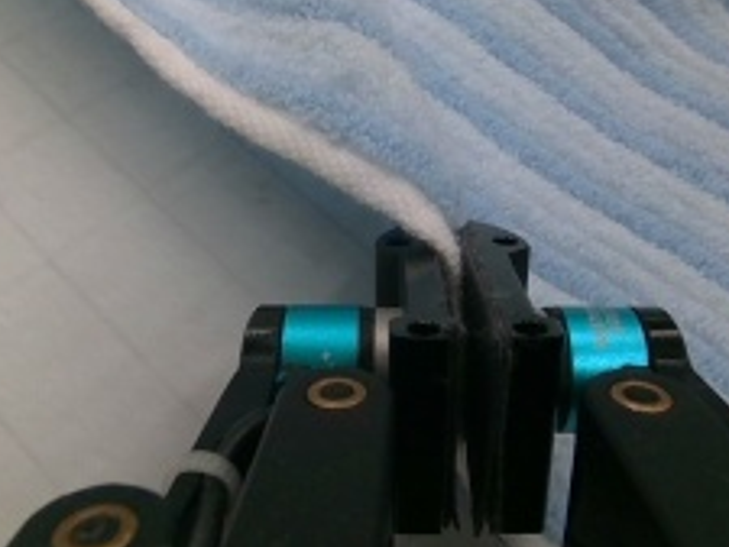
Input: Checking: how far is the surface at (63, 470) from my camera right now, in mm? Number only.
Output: 100
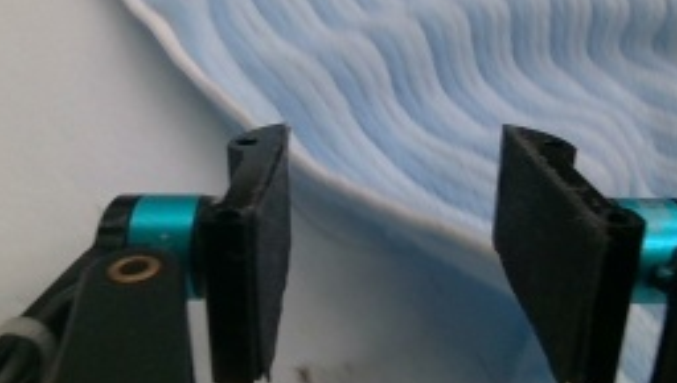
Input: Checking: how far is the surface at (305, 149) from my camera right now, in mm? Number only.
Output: 153
